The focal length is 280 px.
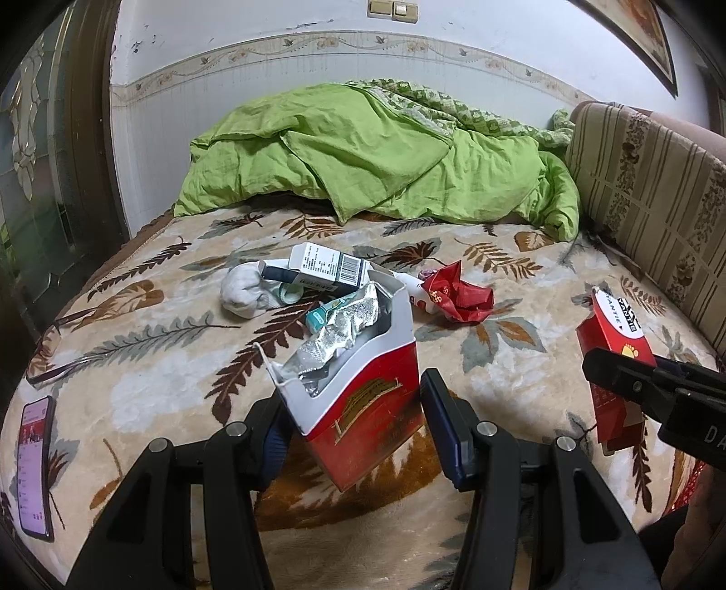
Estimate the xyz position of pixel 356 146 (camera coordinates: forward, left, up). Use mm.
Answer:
(508, 12, 320)

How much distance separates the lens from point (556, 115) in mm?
732

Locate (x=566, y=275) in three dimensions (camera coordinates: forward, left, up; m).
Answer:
(0.400, -0.365, 0.049)

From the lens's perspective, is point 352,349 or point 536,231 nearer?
point 352,349

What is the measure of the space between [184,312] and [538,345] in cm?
41.4

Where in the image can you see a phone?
(34, 459)

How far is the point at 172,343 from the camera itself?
0.244 metres

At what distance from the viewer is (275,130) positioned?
48.8 cm

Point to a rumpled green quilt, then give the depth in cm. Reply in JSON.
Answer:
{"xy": [377, 150], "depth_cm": 52.7}

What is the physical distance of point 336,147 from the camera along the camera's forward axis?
497mm

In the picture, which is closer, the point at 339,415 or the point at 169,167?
the point at 339,415

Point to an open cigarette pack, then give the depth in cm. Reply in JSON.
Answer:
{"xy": [359, 400], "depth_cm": 9.2}

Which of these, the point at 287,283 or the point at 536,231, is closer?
the point at 287,283

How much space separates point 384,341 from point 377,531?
123 mm

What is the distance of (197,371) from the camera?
21.8 cm

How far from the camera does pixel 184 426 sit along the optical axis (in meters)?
0.169

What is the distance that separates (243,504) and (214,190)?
682 mm

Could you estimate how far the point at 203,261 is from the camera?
39.9 cm

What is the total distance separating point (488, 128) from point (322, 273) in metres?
0.750

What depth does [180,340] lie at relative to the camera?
25.0cm
